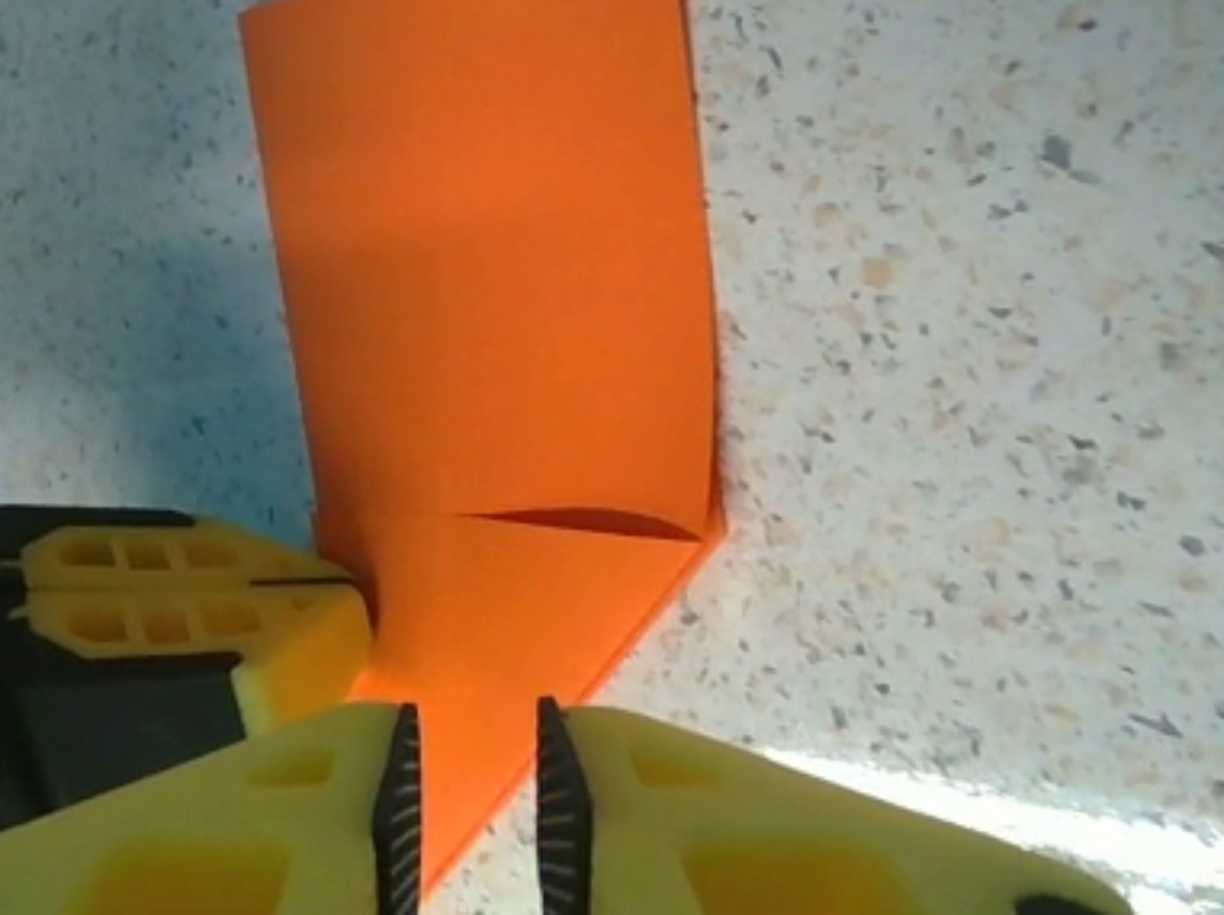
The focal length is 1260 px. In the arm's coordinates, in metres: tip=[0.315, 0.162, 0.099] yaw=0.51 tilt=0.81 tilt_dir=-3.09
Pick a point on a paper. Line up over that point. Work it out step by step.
Paper: at (464, 801)
Going straight down, the gripper lands at: (978, 497)
Error right in the picture ≈ -0.092 m
Error up in the picture ≈ -0.076 m
Picture right, in the arm's axes = (cos(yaw), sin(yaw)) = (cos(0.51), sin(0.51)) = (0.873, 0.488)
Picture up, in the arm's axes = (-sin(yaw), cos(yaw)) = (-0.488, 0.873)
Move = error right · picture right + error up · picture up = -0.092 · (0.873, 0.488) + (-0.076) · (-0.488, 0.873) = (-0.043, -0.111) m
New position = tip + move = (0.315, 0.162) + (-0.043, -0.111) = (0.272, 0.051) m
Length of the move = √((-0.043)² + (-0.111)²) = 0.119 m
Lined up before moving (within 0.02 m)? 0.119 ≥ 0.02, so no
